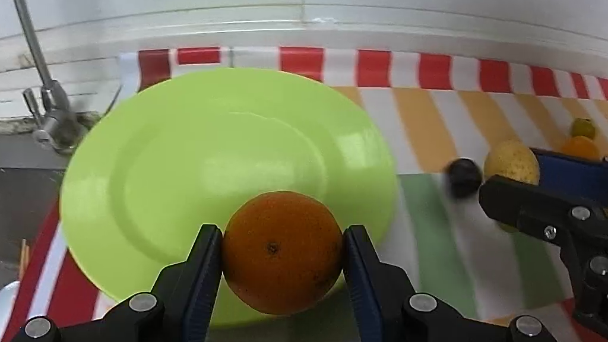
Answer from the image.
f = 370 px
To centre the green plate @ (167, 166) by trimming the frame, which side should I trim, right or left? right
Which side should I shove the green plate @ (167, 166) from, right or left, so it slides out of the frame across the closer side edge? right
